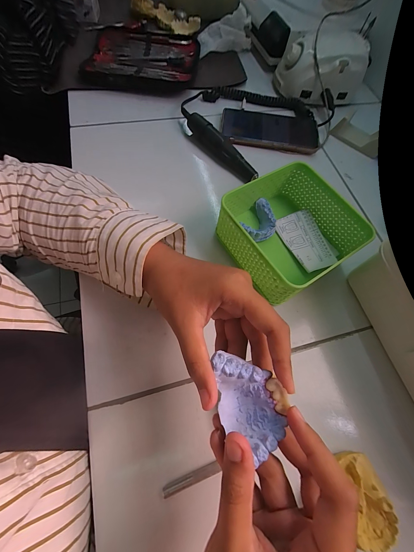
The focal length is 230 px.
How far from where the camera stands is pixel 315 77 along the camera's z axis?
0.402 meters

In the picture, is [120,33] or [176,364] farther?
[120,33]

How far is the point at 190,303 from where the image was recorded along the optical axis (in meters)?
0.164

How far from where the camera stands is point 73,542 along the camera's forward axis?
6.27 inches

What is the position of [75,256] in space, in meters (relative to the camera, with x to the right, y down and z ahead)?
(-0.127, -0.019, 0.225)

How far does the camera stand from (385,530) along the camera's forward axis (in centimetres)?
18.9

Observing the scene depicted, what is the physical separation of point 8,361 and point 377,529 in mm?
312

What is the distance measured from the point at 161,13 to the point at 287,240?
0.587m

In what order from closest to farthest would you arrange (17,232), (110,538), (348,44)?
(110,538) < (17,232) < (348,44)

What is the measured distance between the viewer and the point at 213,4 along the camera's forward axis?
51.1 centimetres

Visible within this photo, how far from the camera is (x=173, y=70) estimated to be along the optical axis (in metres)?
0.435

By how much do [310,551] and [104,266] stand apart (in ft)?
0.717

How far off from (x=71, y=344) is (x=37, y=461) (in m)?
0.087

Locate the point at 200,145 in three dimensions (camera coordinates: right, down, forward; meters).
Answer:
(-0.010, -0.209, 0.375)

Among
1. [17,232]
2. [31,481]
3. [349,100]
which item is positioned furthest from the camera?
[349,100]

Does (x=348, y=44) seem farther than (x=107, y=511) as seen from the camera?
Yes

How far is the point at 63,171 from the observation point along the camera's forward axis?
0.251 meters

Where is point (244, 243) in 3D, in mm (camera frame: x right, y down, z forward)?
(40, -35, 250)

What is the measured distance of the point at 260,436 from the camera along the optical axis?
144mm

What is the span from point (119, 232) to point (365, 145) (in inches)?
16.90

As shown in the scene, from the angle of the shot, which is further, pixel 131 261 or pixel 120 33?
pixel 120 33

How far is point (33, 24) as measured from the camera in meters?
0.387

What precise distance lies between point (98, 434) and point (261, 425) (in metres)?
0.158
